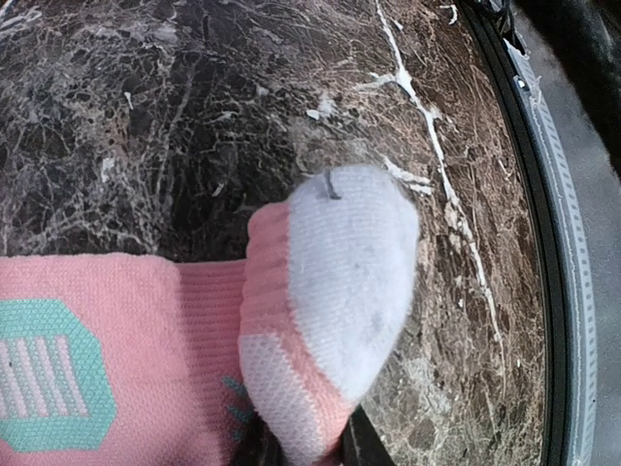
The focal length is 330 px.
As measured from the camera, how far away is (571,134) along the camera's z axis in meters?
0.311

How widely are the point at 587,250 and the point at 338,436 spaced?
33.1 centimetres

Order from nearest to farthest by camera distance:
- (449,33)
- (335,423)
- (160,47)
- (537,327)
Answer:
(335,423), (160,47), (537,327), (449,33)

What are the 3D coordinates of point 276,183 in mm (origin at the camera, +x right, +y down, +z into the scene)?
(-10, -19, 124)

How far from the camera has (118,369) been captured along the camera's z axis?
7.6 centimetres

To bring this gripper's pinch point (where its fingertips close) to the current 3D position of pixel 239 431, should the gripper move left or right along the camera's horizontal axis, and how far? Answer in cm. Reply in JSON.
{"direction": "left", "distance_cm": 2.1}

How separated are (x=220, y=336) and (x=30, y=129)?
10.0 centimetres

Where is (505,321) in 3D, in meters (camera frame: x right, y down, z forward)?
(0.118, 0.051, 0.165)

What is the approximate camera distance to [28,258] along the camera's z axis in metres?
0.075

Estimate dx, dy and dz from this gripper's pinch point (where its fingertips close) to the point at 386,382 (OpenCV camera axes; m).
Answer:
(0.032, 0.006, 0.031)

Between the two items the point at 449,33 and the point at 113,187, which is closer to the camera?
the point at 113,187

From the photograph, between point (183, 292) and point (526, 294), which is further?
point (526, 294)

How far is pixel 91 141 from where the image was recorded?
3.84 inches

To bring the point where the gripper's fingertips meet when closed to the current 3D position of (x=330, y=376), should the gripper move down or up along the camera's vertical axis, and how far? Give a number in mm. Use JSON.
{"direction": "up", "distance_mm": 23}

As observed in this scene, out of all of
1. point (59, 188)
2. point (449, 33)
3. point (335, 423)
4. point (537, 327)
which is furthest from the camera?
point (449, 33)

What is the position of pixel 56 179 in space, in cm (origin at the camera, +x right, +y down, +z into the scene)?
(-8.2, -1.9, 9.0)

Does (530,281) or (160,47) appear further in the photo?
(530,281)

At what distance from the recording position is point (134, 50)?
0.111 metres

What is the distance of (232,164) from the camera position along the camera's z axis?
0.118m

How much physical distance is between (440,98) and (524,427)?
221 millimetres

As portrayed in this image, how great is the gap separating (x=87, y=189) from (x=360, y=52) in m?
0.153

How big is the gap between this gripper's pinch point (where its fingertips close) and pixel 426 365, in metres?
0.067

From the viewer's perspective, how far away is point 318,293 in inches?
2.72

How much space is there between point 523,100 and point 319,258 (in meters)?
0.313

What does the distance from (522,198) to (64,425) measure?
0.277 m

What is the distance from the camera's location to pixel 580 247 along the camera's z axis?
23.9cm

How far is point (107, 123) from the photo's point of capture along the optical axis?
3.98 inches
